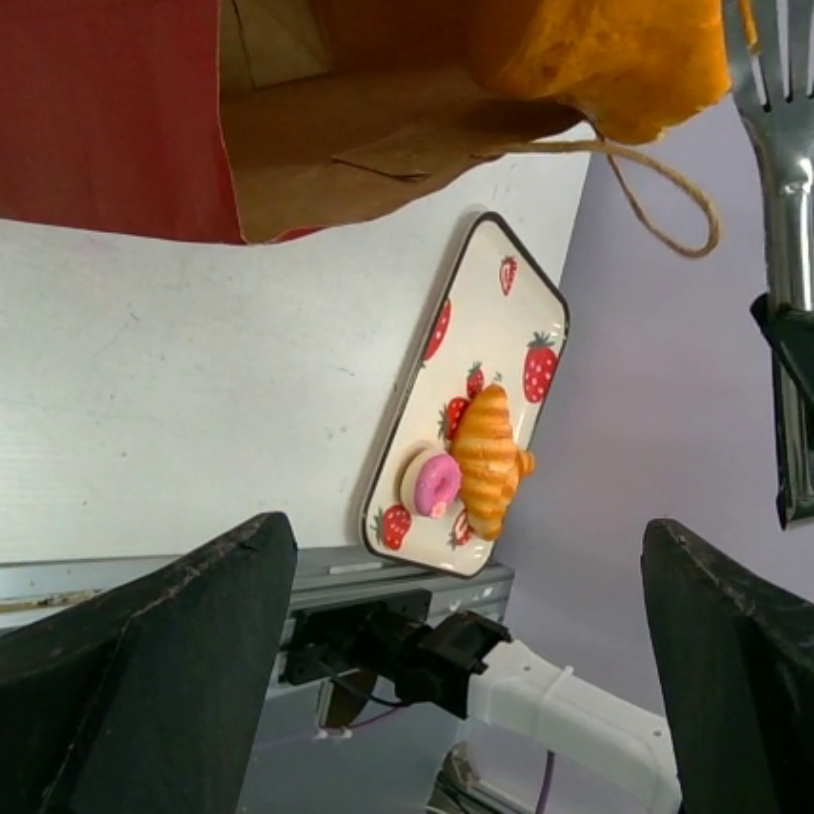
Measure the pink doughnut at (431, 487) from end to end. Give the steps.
True size ≈ 6.5 cm
Opposite edges: (411, 512), (448, 457)
Size in pixels = sqrt((448 - 411)^2 + (512 - 457)^2) = 66 px
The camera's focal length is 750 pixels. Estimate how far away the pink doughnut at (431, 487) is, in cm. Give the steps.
Distance = focal length * true size / size in pixels = 750 * 6.5 / 66 = 73.9 cm
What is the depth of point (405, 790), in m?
0.897
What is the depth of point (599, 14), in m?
0.246
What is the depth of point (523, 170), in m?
0.795
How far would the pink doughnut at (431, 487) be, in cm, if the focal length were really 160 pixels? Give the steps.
Distance = focal length * true size / size in pixels = 160 * 6.5 / 66 = 15.8 cm
